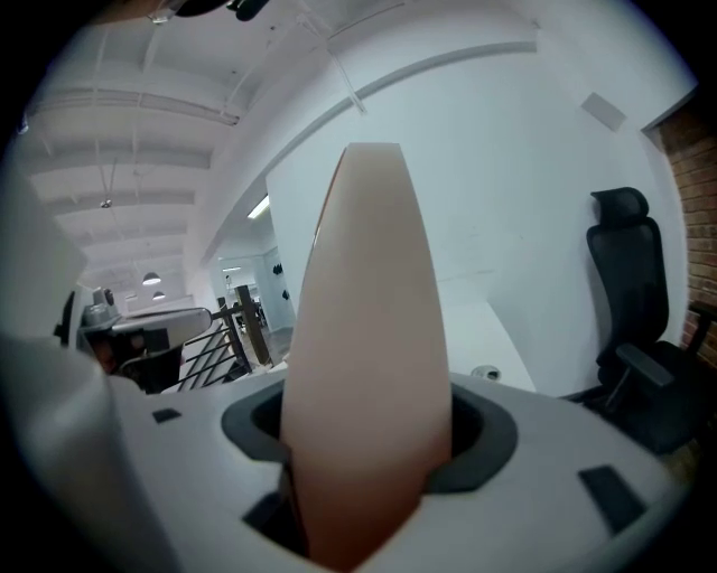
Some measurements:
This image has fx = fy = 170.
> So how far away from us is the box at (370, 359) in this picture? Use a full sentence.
In this image, the depth of the box at (370, 359) is roughly 6.9 centimetres.
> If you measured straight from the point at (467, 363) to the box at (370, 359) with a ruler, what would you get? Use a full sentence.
The actual distance between the point at (467, 363) and the box at (370, 359) is close to 46.7 centimetres.
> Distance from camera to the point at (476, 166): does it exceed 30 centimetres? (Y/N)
Y
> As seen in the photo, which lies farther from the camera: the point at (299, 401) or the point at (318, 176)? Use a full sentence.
For the point at (299, 401) versus the point at (318, 176), the deeper object is the point at (318, 176).
